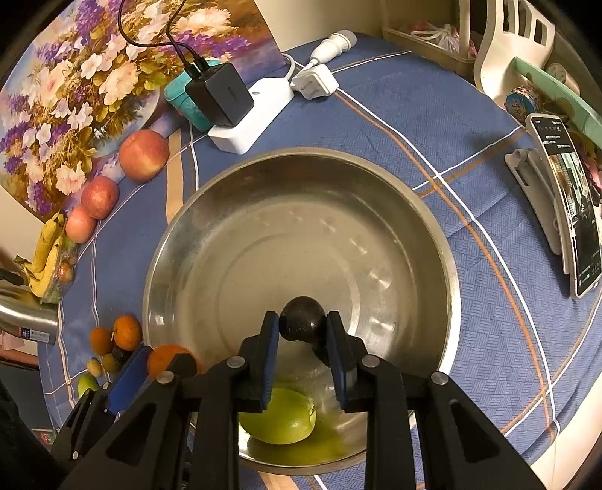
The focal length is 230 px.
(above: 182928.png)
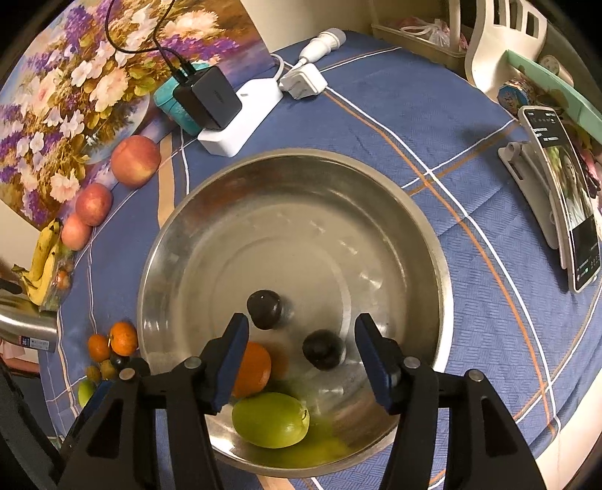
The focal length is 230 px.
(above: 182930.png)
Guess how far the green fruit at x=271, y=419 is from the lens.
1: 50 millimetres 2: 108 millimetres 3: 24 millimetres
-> 2: 108 millimetres
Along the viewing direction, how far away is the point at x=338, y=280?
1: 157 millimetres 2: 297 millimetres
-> 1: 157 millimetres
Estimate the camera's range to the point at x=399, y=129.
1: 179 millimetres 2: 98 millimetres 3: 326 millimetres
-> 1: 179 millimetres
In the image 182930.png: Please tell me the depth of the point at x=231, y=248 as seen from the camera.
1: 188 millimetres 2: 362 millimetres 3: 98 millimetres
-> 1: 188 millimetres
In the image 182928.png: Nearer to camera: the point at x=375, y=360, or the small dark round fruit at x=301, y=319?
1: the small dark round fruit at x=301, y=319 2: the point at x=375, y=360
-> 2: the point at x=375, y=360
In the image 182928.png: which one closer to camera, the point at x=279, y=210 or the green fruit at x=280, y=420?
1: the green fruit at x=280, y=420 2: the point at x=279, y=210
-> 1: the green fruit at x=280, y=420
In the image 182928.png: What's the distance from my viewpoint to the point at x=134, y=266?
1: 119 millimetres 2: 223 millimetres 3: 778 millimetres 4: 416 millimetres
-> 2: 223 millimetres
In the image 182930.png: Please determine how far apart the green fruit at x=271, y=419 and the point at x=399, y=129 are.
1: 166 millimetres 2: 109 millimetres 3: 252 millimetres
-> 3: 252 millimetres
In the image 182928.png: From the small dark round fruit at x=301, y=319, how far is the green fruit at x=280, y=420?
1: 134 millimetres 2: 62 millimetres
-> 2: 62 millimetres
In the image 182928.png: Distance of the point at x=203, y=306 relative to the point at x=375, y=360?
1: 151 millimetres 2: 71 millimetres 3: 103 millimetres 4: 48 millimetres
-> 1: 151 millimetres
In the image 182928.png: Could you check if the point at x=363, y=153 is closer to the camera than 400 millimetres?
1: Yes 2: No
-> 1: Yes
